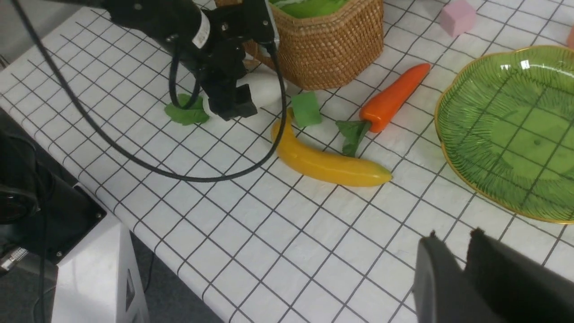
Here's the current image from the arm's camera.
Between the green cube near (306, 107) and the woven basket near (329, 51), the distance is 80mm.
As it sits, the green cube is 33mm tall.
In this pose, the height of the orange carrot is 35mm.
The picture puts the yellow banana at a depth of 522mm.
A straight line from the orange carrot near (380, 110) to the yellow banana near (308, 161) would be 118mm long.
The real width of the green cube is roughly 37mm.
